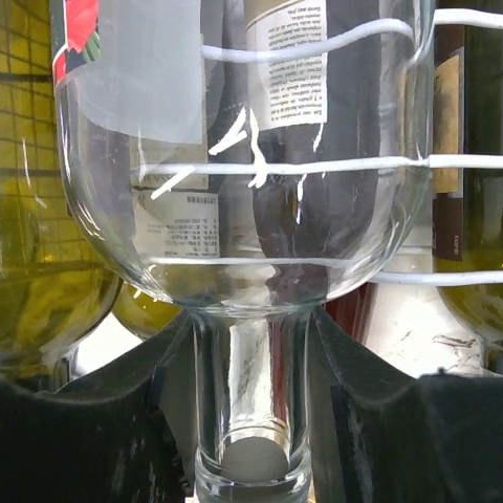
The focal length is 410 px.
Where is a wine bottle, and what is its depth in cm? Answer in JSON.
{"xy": [144, 314], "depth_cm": 22.1}
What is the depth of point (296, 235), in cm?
9.8
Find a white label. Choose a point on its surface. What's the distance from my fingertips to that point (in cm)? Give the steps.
Where the fingertips would meet: at (258, 308), depth ≈ 14.9 cm
White label: at (177, 224), depth ≈ 9.6 cm
Ahead = object depth - fingertip depth = 9.6 - 14.9 = -5.3 cm
Right of the fingertips ≈ -1.7 cm
Down from the fingertips ≈ -2.6 cm
Distance = √(ahead² + right² + down²) = √((-5.3)² + (-1.7)² + (-2.6)²) = 6.1 cm
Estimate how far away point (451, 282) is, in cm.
12.8
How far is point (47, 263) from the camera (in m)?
0.128
